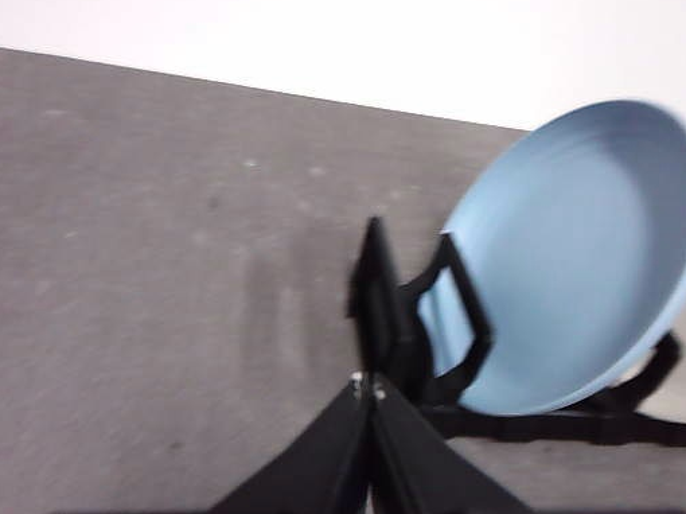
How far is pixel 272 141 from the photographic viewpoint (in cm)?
63.9

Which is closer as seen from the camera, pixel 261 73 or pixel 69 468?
pixel 69 468

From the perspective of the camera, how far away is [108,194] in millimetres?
500

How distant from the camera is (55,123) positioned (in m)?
0.58

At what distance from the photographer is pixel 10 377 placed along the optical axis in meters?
0.34

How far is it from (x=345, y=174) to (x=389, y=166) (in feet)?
0.20

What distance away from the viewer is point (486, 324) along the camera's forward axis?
335mm

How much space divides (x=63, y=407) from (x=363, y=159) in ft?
1.34

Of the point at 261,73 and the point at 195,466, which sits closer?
the point at 195,466

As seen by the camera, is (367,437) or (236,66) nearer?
(367,437)

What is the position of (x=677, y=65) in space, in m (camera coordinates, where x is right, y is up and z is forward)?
(0.445, 0.256, 0.807)

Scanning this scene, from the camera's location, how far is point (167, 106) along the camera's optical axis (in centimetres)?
65.5

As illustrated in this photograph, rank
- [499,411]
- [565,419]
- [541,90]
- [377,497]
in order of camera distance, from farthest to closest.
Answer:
1. [541,90]
2. [565,419]
3. [499,411]
4. [377,497]

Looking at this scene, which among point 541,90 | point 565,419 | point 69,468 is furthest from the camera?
point 541,90

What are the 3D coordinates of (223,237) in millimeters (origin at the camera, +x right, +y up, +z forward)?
(-93, 15, 483)

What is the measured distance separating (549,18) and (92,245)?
607 millimetres

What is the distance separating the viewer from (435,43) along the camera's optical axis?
2.489 feet

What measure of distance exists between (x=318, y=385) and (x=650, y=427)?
0.690ft

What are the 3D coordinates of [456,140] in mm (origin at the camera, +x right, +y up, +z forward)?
(140, 143, 750)

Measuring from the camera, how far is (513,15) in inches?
29.56

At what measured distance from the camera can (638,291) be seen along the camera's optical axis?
1.057 ft

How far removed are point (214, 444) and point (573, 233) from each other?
248 millimetres

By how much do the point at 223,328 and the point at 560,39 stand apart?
0.61 meters
